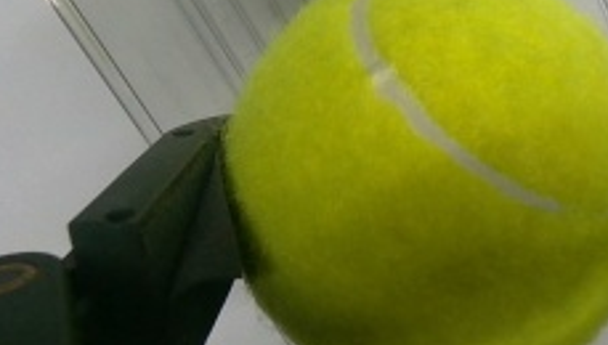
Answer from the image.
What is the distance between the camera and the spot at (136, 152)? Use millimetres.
206
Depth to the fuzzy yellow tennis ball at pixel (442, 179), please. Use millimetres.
69
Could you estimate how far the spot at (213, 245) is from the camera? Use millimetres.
89
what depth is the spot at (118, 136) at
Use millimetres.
205
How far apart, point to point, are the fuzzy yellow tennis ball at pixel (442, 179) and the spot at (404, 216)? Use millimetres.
7
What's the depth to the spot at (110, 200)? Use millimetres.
82
